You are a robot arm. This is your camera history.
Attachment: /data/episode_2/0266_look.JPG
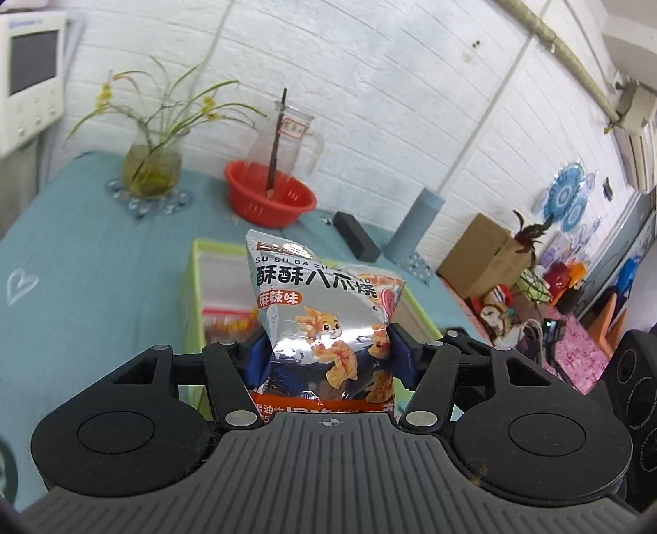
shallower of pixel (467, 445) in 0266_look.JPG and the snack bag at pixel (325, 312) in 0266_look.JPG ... pixel (467, 445) in 0266_look.JPG
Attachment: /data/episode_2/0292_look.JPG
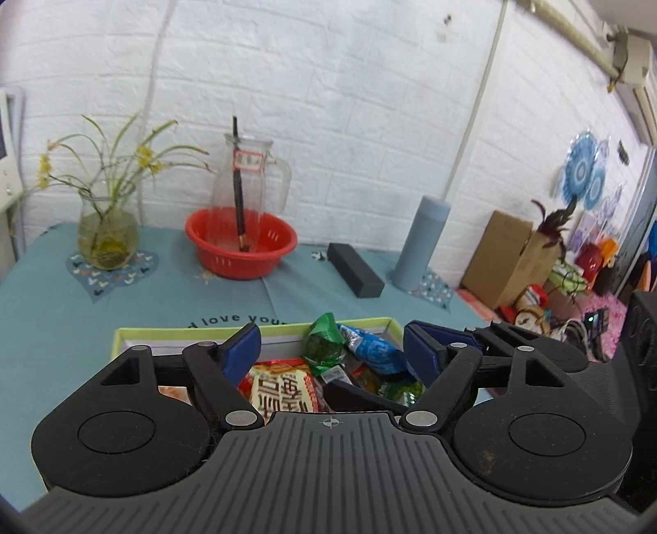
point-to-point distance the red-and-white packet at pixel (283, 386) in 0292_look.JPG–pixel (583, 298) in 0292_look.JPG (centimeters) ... 115.1
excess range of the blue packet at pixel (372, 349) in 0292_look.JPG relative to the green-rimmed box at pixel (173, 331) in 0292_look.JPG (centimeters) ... 4.3
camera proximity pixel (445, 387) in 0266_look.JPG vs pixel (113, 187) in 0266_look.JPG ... pixel (445, 387) in 0266_look.JPG
